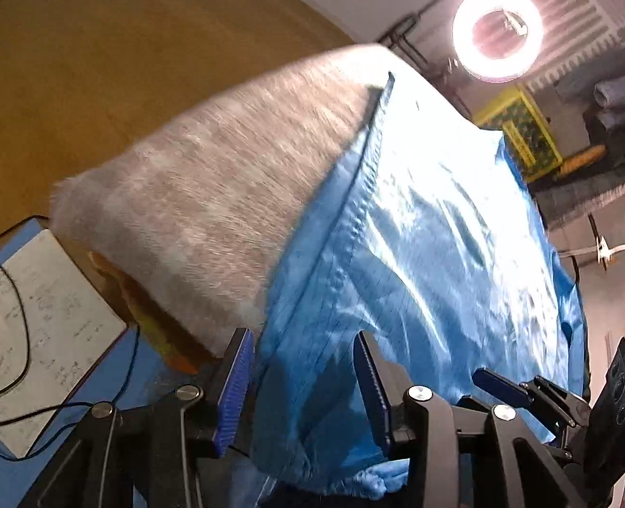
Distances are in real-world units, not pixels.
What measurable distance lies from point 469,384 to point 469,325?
5.2cm

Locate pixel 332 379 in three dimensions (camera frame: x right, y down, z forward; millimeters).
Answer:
(11, 64, 141)

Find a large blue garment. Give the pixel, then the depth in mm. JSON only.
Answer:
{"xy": [420, 227], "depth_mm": 236}

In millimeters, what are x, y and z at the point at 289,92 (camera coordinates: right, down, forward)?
(-20, -148, 241)

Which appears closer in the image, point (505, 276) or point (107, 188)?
point (107, 188)

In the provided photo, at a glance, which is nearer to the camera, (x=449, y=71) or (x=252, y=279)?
(x=252, y=279)

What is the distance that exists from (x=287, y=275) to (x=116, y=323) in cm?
31.6

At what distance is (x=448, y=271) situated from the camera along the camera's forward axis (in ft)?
0.776

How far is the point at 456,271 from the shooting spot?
0.244m

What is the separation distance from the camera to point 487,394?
21.1 cm

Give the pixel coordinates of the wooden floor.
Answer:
[61, 80]

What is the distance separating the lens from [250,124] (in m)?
0.201

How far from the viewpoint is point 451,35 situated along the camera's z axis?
46.6 cm

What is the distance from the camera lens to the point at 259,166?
18.9cm

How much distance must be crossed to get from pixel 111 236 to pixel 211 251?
0.195 feet

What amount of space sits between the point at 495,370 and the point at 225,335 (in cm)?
25.6

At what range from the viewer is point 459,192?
0.319m

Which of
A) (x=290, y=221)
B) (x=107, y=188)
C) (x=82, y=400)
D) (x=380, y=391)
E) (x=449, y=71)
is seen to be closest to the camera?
(x=380, y=391)

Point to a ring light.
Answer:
[496,33]

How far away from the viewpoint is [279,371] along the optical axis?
136mm

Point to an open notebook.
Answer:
(34,333)

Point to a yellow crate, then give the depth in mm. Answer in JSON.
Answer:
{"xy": [524, 133], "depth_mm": 874}

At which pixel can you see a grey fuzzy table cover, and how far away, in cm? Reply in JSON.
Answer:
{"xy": [215, 190], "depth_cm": 16.5}
